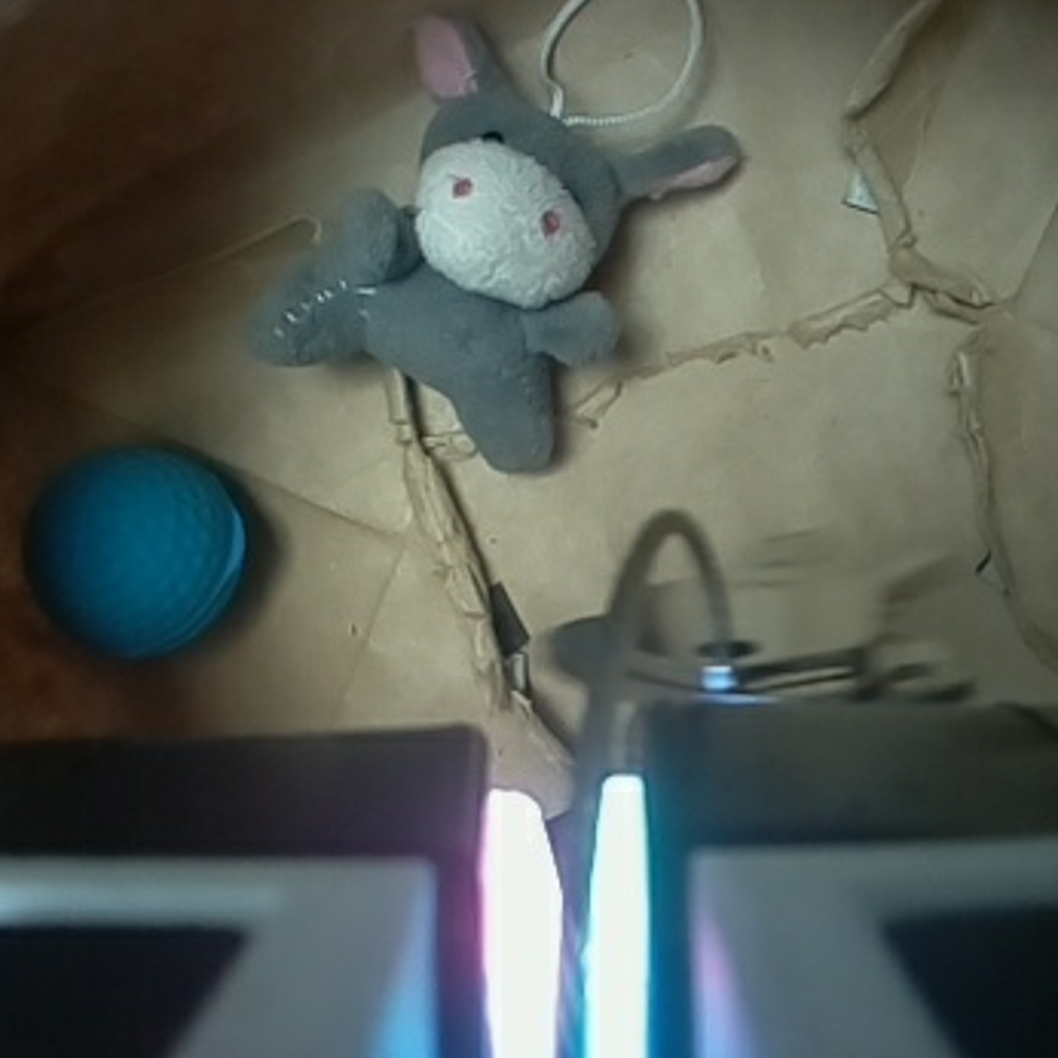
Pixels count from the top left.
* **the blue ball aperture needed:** 40 millimeters.
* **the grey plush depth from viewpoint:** 180 millimeters.
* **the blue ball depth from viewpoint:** 187 millimeters.
